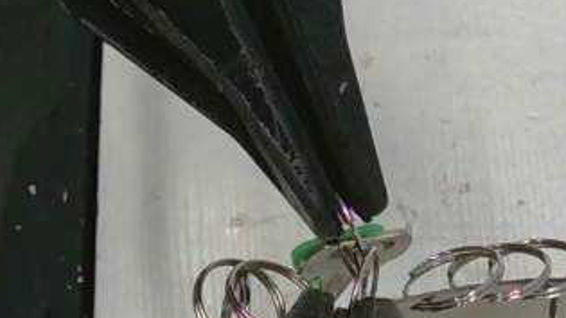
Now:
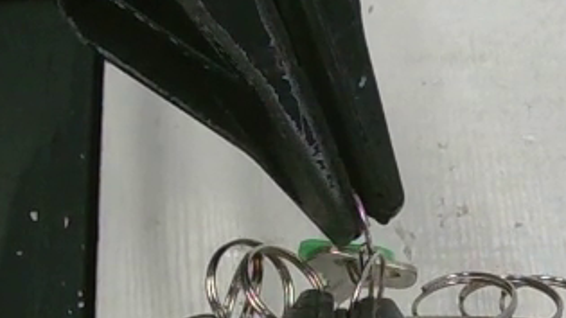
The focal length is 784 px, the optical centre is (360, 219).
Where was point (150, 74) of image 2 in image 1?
[137, 54]
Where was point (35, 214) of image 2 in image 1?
[33, 188]
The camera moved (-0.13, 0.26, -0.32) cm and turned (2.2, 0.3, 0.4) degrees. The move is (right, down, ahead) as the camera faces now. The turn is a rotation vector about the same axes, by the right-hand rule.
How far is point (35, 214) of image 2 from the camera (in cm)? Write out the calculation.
Match in image 1: (33, 188)
Lens distortion: small
Corrected for the turn = (33, 188) rotated by (-2.2, -0.3, -0.4) degrees = (28, 220)
Shift in x = 28 - 35 = -7 px, too small to triangulate
Estimated depth: about 33.0 cm
